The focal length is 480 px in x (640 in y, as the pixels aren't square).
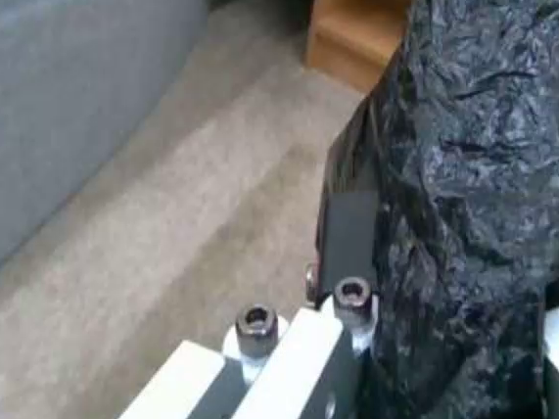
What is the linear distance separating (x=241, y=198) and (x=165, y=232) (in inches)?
3.89

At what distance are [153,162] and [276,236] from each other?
0.562 feet

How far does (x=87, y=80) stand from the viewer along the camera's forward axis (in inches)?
20.15

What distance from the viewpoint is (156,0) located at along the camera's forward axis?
0.599 metres

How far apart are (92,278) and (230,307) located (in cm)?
12.9

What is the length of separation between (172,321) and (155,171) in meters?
0.183

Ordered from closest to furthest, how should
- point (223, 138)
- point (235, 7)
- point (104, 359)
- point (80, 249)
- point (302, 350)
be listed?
point (302, 350)
point (104, 359)
point (80, 249)
point (223, 138)
point (235, 7)

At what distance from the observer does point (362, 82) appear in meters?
0.837

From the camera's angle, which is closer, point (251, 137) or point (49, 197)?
point (49, 197)

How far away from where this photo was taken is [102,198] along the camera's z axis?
55.5 cm

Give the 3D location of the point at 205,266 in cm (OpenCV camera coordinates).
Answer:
(-7.4, 4.4, 51.6)

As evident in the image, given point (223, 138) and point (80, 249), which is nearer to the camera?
point (80, 249)

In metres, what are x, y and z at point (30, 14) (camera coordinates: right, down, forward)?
(-0.203, -0.122, 0.423)

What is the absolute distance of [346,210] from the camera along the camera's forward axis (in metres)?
0.119

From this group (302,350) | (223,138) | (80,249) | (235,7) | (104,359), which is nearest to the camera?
(302,350)

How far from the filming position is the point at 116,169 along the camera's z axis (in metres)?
0.591

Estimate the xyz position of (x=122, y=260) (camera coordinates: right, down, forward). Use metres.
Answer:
(-0.151, 0.037, 0.503)

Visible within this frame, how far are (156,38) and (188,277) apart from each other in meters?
0.255

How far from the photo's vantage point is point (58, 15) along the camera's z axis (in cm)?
45.1

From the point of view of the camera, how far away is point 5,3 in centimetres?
40.8

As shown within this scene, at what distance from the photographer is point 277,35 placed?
92.7 centimetres

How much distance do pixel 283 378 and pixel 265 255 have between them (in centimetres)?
45.5

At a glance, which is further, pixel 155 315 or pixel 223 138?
pixel 223 138
